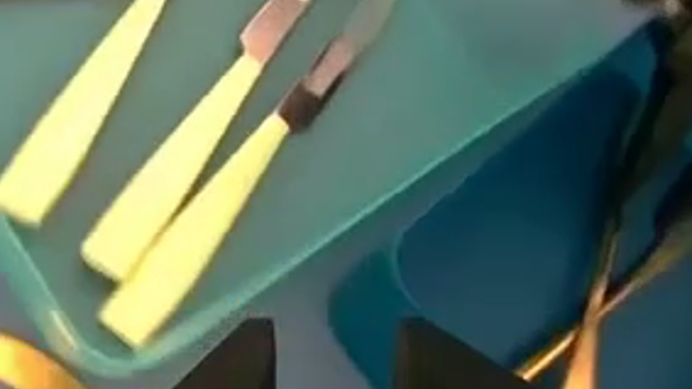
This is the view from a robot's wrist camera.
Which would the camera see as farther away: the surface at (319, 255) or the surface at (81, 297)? surface at (319, 255)
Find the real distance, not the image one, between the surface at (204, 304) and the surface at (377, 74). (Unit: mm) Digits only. 137
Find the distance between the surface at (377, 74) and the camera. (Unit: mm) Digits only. 359
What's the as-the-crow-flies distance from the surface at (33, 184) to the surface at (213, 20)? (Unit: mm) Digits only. 108
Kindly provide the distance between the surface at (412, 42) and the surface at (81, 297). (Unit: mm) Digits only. 195
